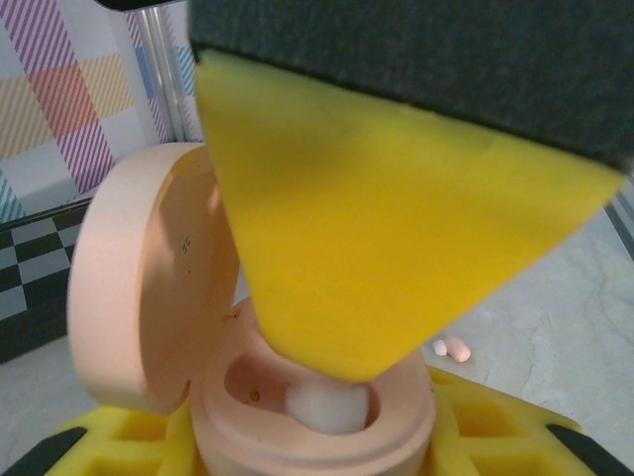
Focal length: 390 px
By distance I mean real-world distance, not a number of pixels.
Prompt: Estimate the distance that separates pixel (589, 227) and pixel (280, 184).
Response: Approximately 52.9cm.

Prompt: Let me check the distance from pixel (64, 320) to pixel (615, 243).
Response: Approximately 55.5cm.

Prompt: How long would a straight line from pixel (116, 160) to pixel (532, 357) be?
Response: Approximately 67.4cm.

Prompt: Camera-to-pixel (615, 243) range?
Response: Approximately 42.0cm.

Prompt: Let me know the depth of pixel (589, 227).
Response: Approximately 44.9cm.

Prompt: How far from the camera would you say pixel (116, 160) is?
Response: Approximately 67.4cm.

